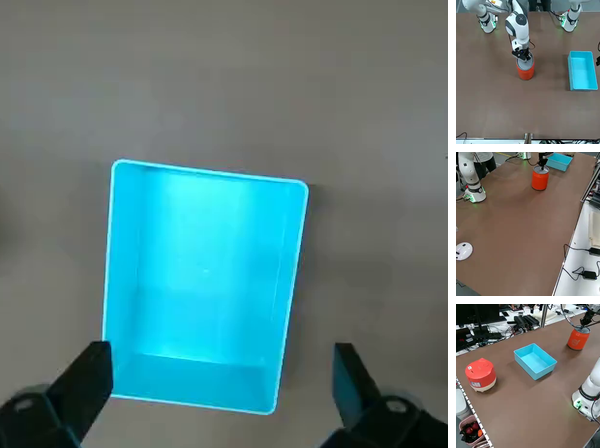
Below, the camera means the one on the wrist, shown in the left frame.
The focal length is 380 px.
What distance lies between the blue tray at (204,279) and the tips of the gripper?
42.7cm
